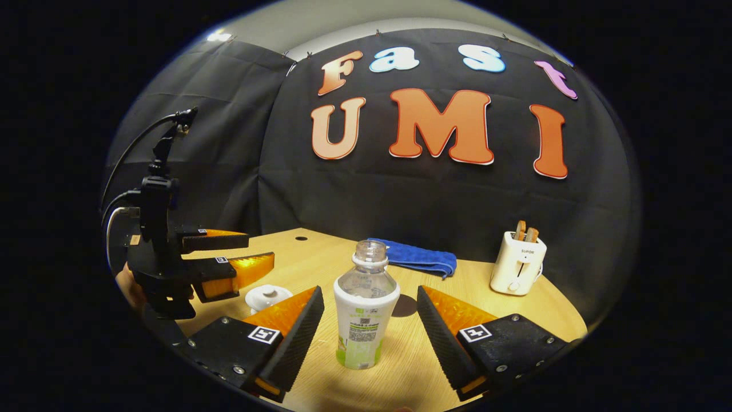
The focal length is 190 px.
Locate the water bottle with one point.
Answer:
(366,315)

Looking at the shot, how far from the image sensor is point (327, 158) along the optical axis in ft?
2.30

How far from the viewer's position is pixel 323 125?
0.69m

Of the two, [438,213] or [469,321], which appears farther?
[438,213]

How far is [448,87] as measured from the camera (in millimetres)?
432

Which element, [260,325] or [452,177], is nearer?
[260,325]

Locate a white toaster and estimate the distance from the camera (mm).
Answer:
(518, 262), 289 mm

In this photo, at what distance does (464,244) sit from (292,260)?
52.2 centimetres

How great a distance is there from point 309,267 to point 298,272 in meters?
0.04

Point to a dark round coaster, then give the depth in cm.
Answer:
(405, 306), 31.4 cm

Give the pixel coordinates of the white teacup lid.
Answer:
(268,296)

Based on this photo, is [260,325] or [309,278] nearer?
[260,325]

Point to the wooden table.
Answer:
(412, 371)

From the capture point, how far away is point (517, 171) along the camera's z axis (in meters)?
0.38

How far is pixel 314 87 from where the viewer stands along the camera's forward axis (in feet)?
2.32

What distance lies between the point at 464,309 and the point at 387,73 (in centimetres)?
81.8

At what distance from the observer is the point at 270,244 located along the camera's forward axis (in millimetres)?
569

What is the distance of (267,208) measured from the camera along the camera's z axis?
79.3 cm

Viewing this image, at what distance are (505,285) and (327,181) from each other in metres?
0.71

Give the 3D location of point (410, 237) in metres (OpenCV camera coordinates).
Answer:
(0.144, 0.098, 0.594)

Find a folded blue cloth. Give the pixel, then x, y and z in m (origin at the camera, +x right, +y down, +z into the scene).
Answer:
[414,258], at (0.136, 0.156, 0.502)

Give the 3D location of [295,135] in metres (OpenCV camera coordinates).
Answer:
(-0.349, -0.415, 0.775)

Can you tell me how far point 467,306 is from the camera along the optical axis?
0.318 feet
